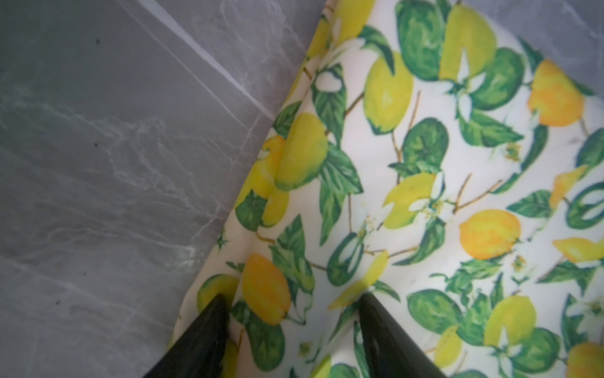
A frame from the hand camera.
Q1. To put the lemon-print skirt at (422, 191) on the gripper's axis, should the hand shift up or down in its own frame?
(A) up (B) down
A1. (A) up

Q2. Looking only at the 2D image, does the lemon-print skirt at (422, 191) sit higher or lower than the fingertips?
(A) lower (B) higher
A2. (B) higher

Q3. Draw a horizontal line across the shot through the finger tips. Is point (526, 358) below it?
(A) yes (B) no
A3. (A) yes

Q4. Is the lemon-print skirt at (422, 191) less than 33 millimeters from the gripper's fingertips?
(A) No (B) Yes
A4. (A) No

